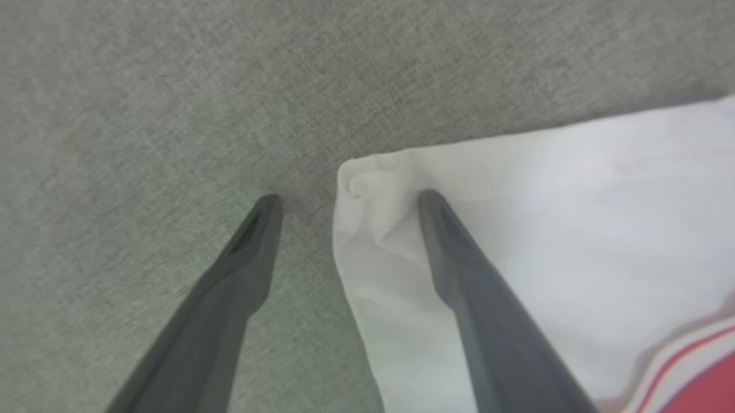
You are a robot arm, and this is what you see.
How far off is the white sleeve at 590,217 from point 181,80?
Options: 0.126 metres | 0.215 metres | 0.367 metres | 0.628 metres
0.126 metres

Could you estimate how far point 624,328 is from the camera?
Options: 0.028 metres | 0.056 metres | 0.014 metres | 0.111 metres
0.111 metres

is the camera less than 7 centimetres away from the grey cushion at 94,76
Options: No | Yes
No

